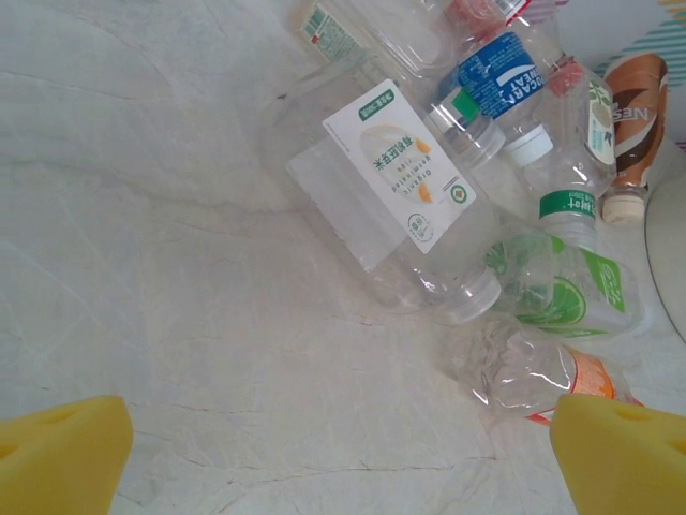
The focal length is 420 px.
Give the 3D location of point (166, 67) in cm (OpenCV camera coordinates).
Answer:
(-9.6, -10.8, 23.5)

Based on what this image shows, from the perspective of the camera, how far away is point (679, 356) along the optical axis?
0.403 metres

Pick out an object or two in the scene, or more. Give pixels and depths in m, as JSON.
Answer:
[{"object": "orange-label bottle", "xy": [553, 376], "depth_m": 0.232}, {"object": "white-label bottle", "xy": [402, 176], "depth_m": 0.229}]

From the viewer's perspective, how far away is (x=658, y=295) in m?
0.414

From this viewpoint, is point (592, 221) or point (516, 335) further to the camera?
point (592, 221)

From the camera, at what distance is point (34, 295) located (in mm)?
181

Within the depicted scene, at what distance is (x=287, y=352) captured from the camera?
0.227 metres

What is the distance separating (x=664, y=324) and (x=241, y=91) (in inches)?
17.24

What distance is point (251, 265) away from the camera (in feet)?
0.753

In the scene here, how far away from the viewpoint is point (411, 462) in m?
0.243

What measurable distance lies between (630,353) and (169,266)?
0.387 m

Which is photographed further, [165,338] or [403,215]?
[403,215]

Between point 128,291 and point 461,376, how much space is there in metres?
0.207

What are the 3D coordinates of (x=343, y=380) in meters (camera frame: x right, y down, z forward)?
(0.004, 0.068, 0.237)

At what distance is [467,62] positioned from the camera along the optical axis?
291mm

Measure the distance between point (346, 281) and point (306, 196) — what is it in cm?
5.7

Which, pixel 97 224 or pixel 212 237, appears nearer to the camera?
pixel 97 224

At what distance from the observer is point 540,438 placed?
0.967 feet
